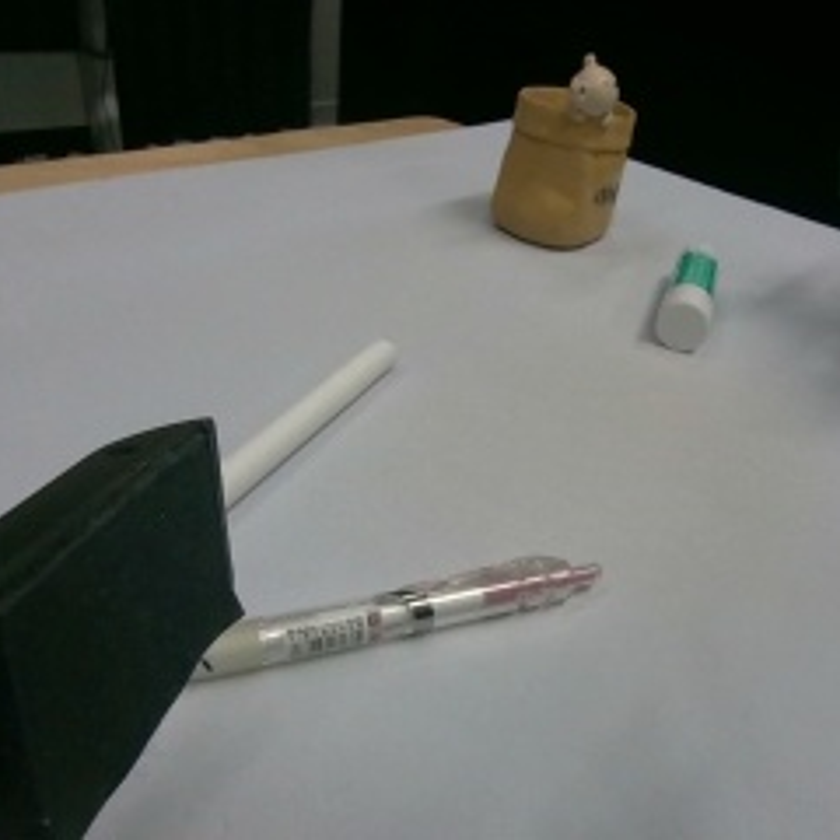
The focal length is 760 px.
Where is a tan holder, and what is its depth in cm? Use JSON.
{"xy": [561, 166], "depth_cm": 43.5}
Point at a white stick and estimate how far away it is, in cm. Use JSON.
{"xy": [309, 414], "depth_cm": 26.1}
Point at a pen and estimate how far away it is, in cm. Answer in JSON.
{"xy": [526, 586], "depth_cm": 21.7}
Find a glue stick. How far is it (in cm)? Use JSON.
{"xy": [684, 309], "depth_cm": 36.3}
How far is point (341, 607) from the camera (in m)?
0.196
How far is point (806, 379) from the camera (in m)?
0.372
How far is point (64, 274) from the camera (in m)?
0.332
